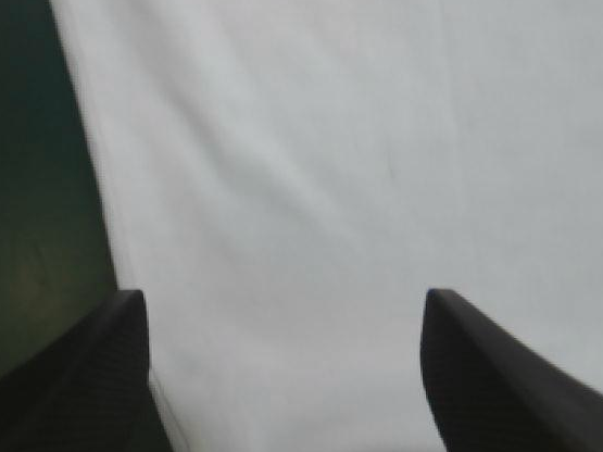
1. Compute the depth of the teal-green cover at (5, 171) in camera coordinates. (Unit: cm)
19.0
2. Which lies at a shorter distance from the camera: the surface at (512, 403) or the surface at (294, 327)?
surface at (512, 403)
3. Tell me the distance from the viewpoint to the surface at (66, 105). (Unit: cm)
18.9
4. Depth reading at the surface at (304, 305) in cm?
20.9
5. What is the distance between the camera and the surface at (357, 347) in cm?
21.3
